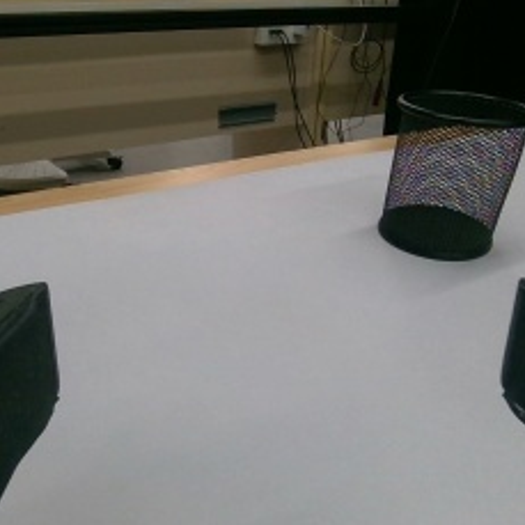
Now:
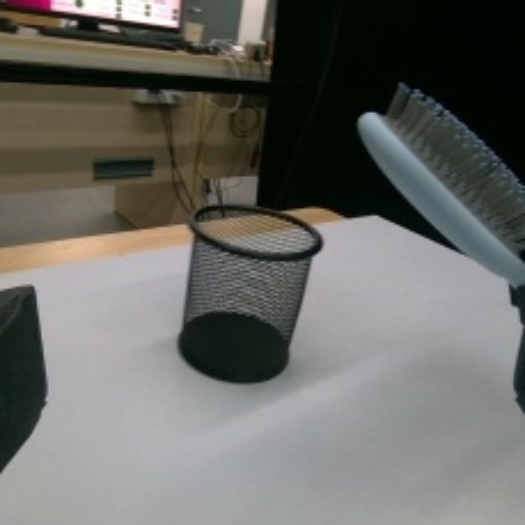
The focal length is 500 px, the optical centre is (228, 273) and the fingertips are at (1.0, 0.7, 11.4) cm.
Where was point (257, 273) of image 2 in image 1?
[460, 161]
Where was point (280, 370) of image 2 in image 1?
[486, 251]
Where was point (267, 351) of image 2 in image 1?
[473, 234]
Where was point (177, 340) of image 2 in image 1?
[378, 228]
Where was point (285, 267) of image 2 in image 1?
[506, 136]
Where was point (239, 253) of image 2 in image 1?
[453, 123]
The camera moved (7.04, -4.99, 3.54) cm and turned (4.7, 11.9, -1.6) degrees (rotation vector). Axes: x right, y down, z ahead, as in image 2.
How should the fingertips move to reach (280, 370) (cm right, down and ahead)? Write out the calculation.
Same point in image 1: (486, 251)
Lens distortion: small
With the camera's turn undone = (486, 251) rotated by (-4.7, -11.9, 1.6) degrees = (366, 298)
Shift in x = 366 − 280 = 86 px
Pixels from centre = 366 − 228 = 138 px
Depth = (focal length × move right − pixels from centre × move ahead) / shift = (500 × 7.04 − 138 × 3.54) / 86 = (3520 − 488.52) / 86 = 3031.48 / 86 = 35.2 cm
Right of the camera = (x − centre x) × depth / focal length = (280 − 228) × 35.2 / 500 = 3.7 cm
Down from the camera = (y − centre y) × depth / focal length = (370 − 273) × 35.2 / 500 = 6.8 cm
Offset = (right, down, depth) − fingertips = (3.7, 6.8, 35.2) − (1.0, 0.7, 11.4) = (2.7, 6.1, 23.8) cm
Is that point where the fingertips would close? no
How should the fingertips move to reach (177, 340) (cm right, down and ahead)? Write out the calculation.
Same point in image 1: (378, 228)
Lens distortion: small
With the camera's turn undone = (378, 228) rotated by (-4.7, -11.9, 1.6) degrees = (270, 273)
Shift in x = 270 − 177 = 93 px
Pixels from centre = 270 − 228 = 42 px
Depth = (focal length × move right − pixels from centre × move ahead) / shift = (500 × 7.04 − 42 × 3.54) / 93 = (3520 − 148.68) / 93 = 3371.32 / 93 = 36.3 cm
Right of the camera = (x − centre x) × depth / focal length = (177 − 228) × 36.3 / 500 = -3.7 cm
Down from the camera = (y − centre y) × depth / focal length = (340 − 273) × 36.3 / 500 = 4.9 cm
Offset = (right, down, depth) − fingertips = (-3.7, 4.9, 36.3) − (1.0, 0.7, 11.4) = (-4.7, 4.2, 24.9) cm
Is that point where the fingertips would close? no
